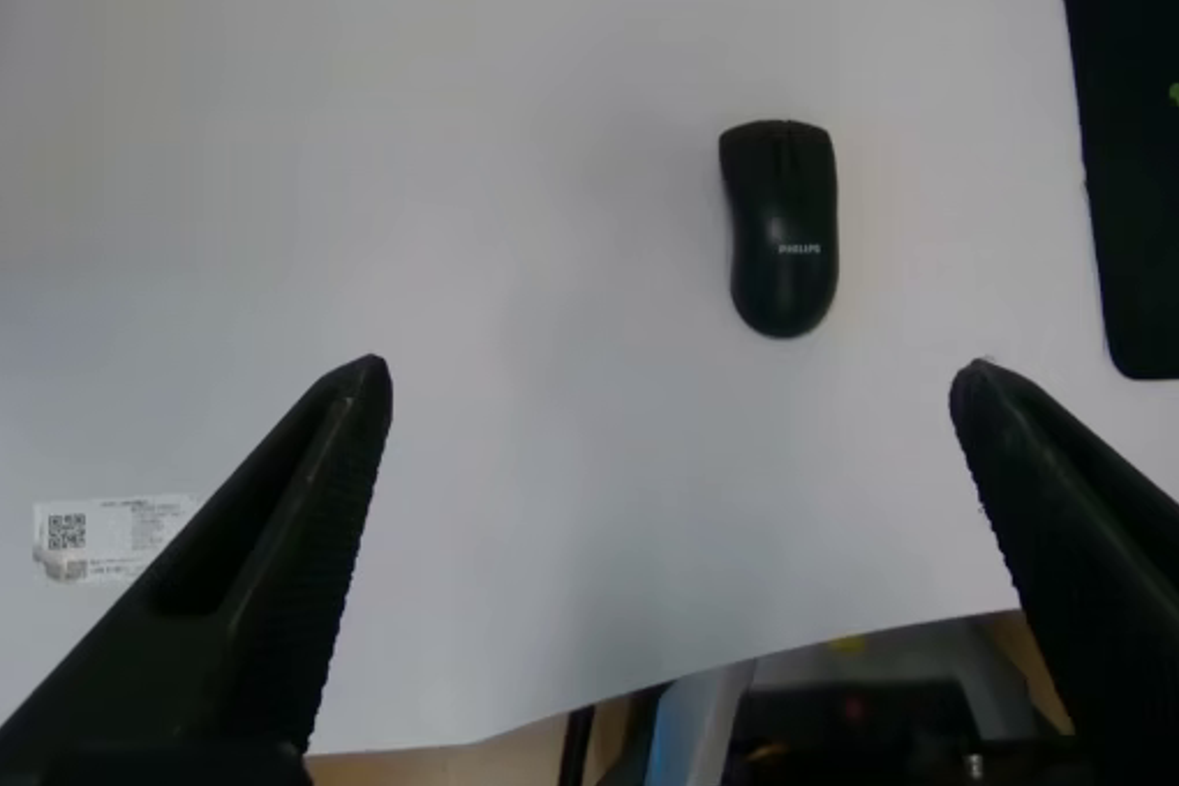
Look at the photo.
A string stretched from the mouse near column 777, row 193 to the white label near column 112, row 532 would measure 35.7 cm.
